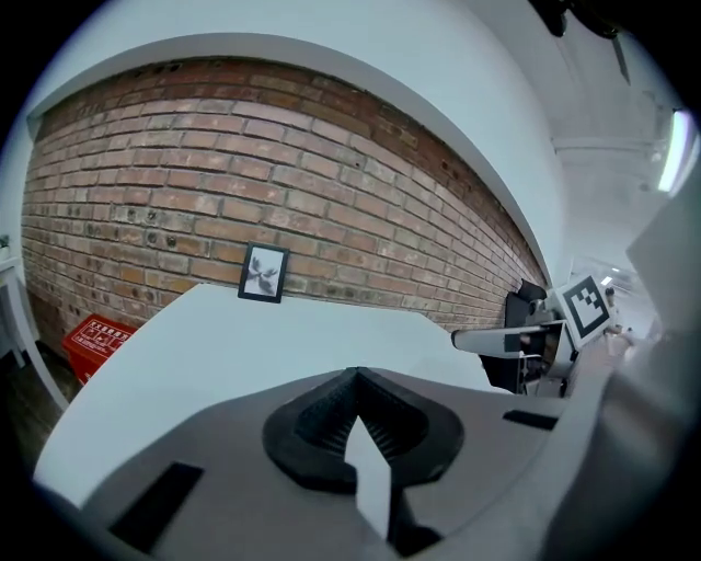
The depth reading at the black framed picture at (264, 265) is 401 millimetres.
